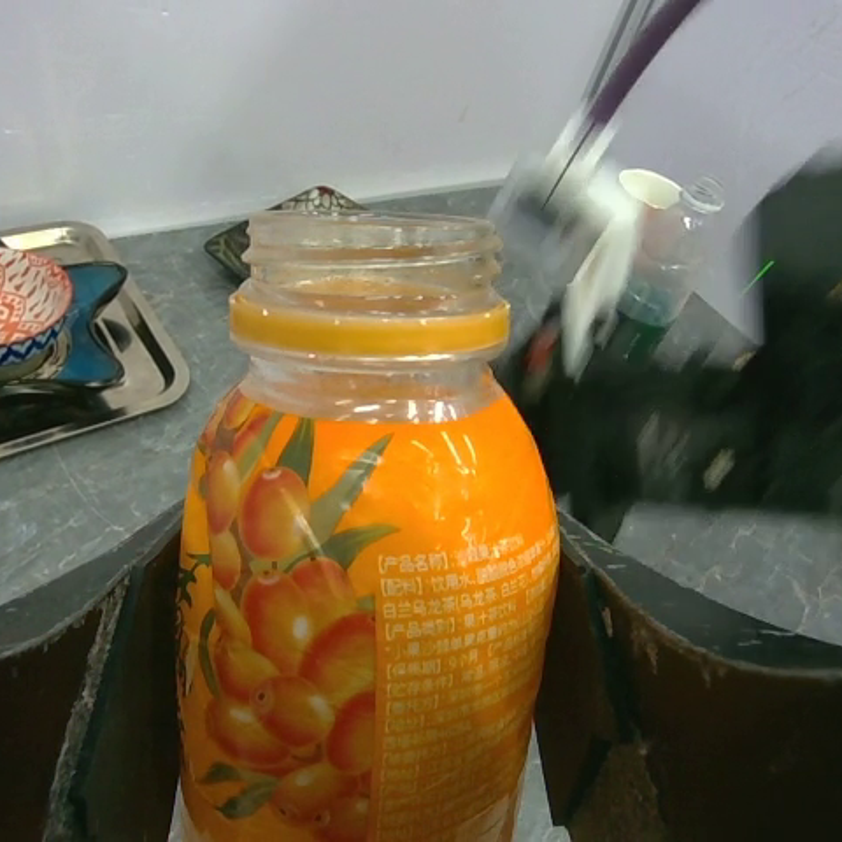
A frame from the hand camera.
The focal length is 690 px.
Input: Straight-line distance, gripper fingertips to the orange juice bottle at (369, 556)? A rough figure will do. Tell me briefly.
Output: Straight-line range from the fingertips to the orange juice bottle at (369, 556): 6 centimeters.
